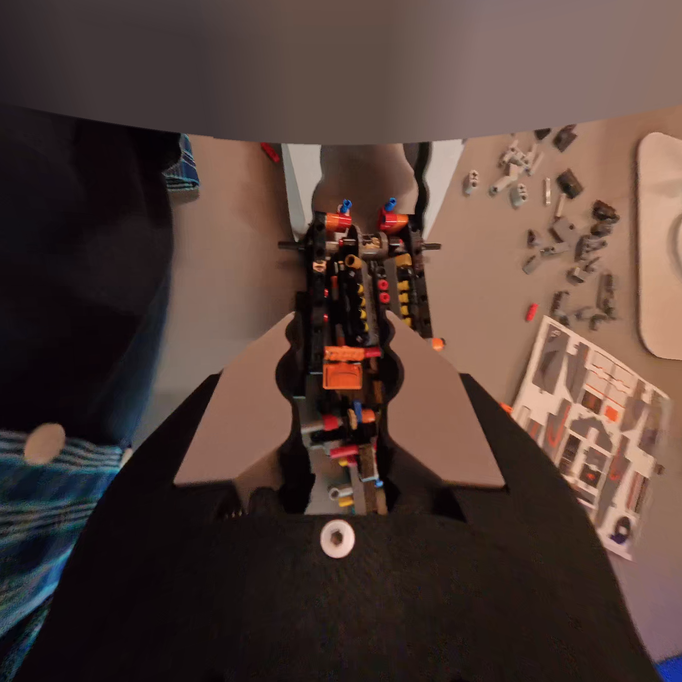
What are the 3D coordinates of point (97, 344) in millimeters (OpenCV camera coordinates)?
(-91, 1, 107)

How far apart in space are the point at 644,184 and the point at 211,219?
0.399 m

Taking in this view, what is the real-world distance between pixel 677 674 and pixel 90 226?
0.507 metres

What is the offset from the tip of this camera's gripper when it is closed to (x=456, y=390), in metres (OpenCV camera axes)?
(0.034, 0.030, -0.066)

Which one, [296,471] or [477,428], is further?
[296,471]

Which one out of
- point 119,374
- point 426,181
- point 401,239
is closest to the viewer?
point 119,374

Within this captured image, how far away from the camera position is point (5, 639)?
139 millimetres

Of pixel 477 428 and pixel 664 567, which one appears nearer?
pixel 477 428

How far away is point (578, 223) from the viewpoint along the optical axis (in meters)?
0.262

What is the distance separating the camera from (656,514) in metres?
0.260

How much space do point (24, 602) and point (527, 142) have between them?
0.414m

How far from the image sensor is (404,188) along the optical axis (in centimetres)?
22.4

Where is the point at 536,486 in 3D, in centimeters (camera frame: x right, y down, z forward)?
(4.2, 3.1, 6.2)

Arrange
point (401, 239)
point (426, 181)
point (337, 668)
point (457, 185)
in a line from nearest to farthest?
point (337, 668), point (426, 181), point (401, 239), point (457, 185)

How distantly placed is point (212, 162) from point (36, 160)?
125mm

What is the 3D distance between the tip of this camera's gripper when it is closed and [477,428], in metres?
0.093

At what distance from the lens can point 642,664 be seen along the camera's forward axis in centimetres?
4.0

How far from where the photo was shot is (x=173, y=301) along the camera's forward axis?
0.181 meters

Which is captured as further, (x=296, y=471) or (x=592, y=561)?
(x=296, y=471)

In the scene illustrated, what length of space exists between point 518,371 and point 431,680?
24.3 centimetres

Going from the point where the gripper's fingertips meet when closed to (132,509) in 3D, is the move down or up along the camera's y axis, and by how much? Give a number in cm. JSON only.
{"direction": "down", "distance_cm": 4.8}

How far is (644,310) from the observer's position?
269 mm

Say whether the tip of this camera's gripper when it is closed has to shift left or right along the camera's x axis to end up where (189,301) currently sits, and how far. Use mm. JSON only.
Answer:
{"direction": "left", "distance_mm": 97}

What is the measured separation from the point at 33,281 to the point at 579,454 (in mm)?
345

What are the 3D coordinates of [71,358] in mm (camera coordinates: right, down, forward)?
(-92, 6, 97)

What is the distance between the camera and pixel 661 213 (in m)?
0.282

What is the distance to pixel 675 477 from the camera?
26.9 cm
